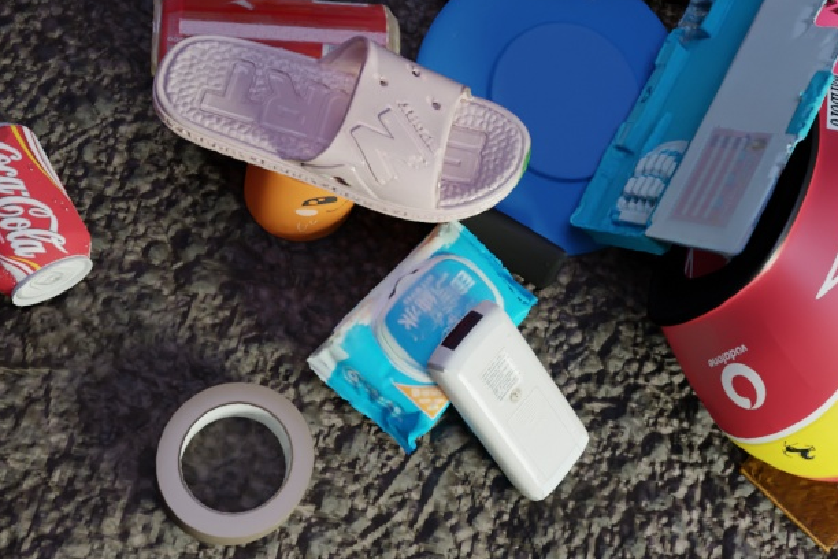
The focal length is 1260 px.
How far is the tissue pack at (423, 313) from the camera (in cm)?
83.7
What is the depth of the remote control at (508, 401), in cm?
81.4
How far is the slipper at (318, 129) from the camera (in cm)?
78.2
